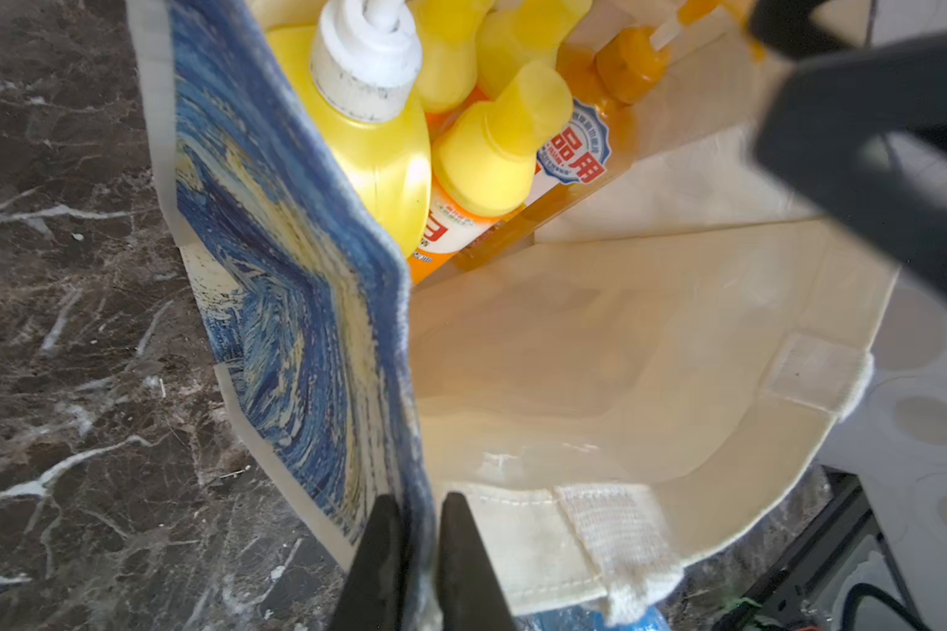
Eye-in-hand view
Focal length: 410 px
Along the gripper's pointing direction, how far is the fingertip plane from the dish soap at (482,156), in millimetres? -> 123
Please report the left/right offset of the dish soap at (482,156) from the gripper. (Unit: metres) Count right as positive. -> 0.03
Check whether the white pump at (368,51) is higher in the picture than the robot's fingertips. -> yes
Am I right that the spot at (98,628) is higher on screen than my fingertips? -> no
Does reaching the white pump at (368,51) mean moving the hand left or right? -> left
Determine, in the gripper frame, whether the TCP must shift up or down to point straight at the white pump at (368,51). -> up
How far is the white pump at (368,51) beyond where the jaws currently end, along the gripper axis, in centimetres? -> 8
